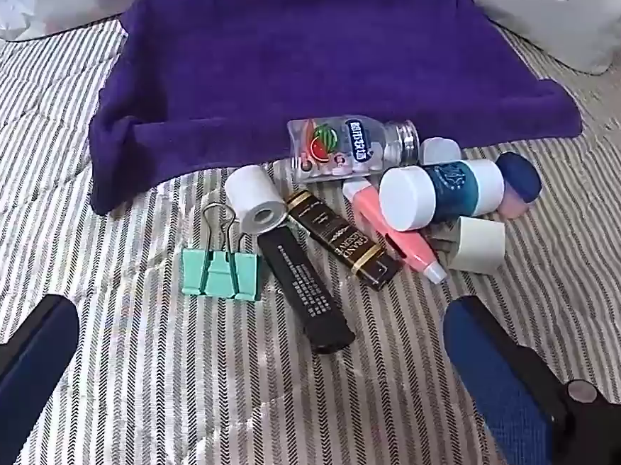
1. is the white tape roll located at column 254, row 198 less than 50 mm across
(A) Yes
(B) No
A
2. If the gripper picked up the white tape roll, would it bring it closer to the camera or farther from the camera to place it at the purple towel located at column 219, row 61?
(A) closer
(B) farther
B
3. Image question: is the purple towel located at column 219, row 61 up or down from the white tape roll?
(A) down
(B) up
B
